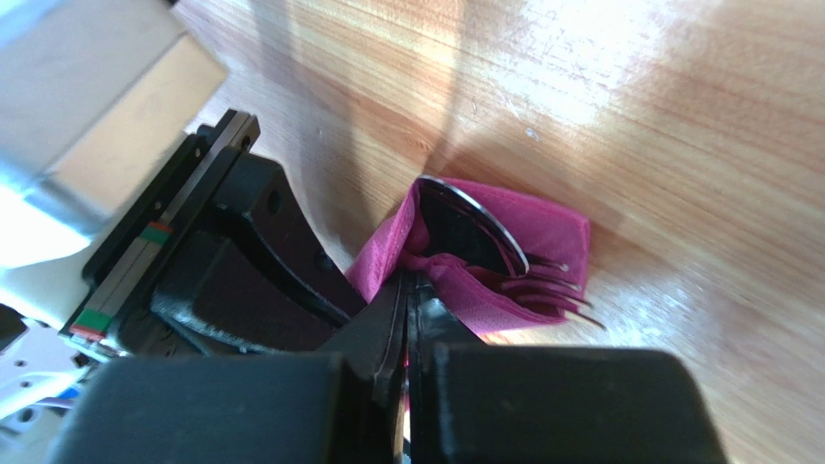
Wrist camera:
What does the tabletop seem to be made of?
It seems to be made of wood or a wood-grain material.
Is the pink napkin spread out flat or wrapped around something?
It is wrapped around the cutlery.
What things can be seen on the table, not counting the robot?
A pink napkin, a spoon and a fork
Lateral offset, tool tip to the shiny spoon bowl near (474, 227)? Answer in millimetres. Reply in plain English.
19 mm to the right to line up with the shiny spoon bowl near (474, 227).
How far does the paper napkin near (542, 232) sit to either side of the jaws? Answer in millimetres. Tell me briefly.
34 mm to the right, more or less.
